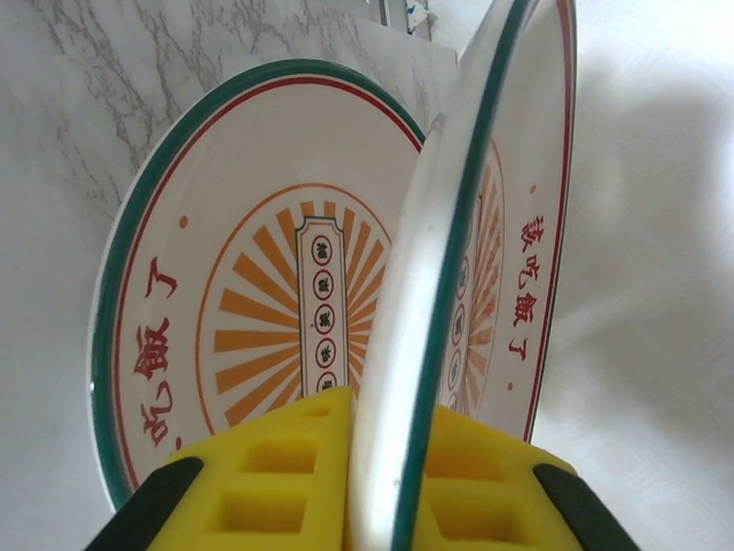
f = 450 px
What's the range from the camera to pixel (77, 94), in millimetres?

117 millimetres

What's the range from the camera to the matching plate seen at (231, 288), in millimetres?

146 millimetres

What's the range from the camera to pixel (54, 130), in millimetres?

113 millimetres

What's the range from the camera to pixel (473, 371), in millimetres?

175 millimetres

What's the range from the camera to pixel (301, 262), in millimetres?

172 millimetres

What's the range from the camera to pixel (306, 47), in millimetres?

186 millimetres

